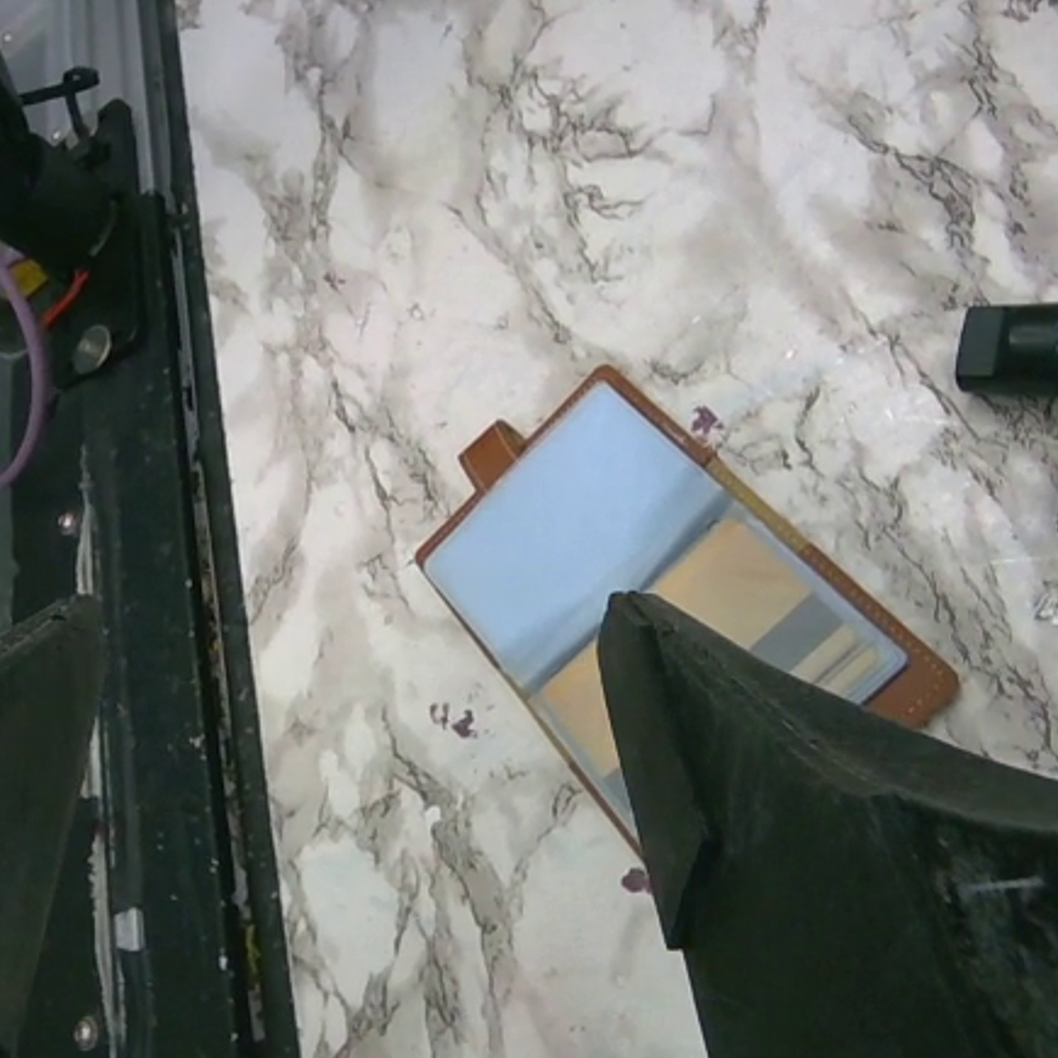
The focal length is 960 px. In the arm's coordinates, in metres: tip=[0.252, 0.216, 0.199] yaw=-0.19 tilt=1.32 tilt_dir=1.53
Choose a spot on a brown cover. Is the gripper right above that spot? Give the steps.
Brown cover: pixel (925, 687)
Going straight down, the gripper lands at: (696, 757)
Error right in the image ≈ 0.067 m
Error up in the image ≈ 0.012 m
Image right, in the arm's axes = (cos(yaw), sin(yaw)) = (cos(-0.19), sin(-0.19)) = (0.982, -0.189)
Image up, in the arm's axes = (-sin(yaw), cos(yaw)) = (0.189, 0.982)
Move = error right · image right + error up · image up = 0.067 · (0.982, -0.189) + 0.012 · (0.189, 0.982) = (0.068, -0.001) m
Goal = tip + move = (0.252, 0.216) + (0.068, -0.001) = (0.320, 0.215) m
Length of the move = √(0.068² + (-0.001)²) = 0.068 m
Lined up (within 0.02 m)? 0.068 ≥ 0.02, so no
